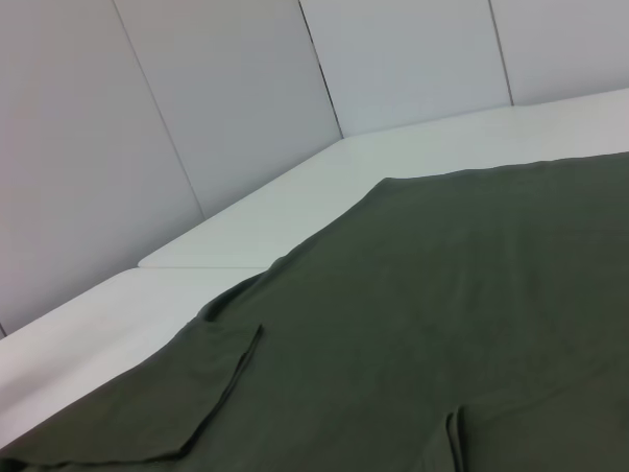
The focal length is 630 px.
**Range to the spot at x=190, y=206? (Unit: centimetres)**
~115.4 centimetres

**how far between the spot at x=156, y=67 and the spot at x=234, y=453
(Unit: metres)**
~0.829 metres

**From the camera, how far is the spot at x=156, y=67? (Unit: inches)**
~43.3 inches

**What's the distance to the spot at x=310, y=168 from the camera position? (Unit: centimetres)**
~123.0 centimetres

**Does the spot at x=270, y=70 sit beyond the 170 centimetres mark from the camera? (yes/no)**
no

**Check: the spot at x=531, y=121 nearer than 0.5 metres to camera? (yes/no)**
no

